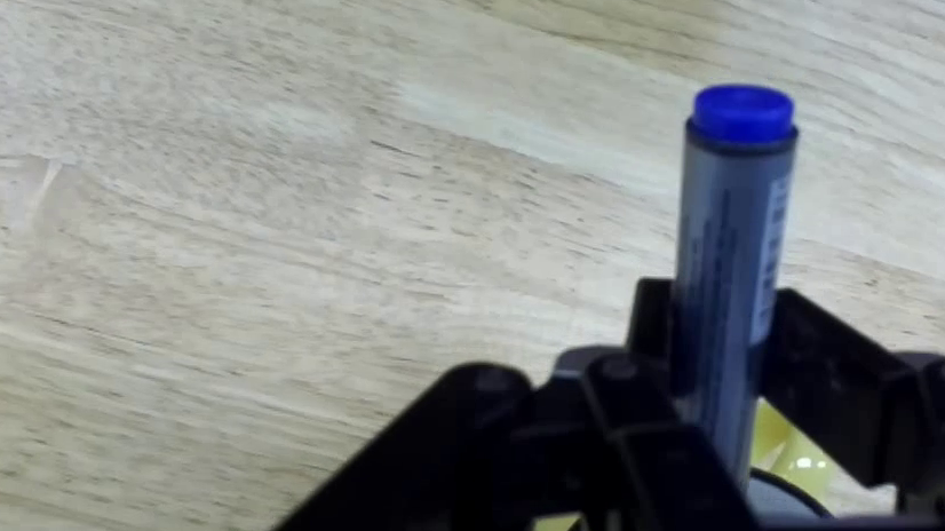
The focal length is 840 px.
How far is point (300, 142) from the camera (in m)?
0.303
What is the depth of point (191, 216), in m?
0.291
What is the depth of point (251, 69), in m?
0.305
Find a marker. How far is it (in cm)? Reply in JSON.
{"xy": [741, 133], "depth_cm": 13.4}
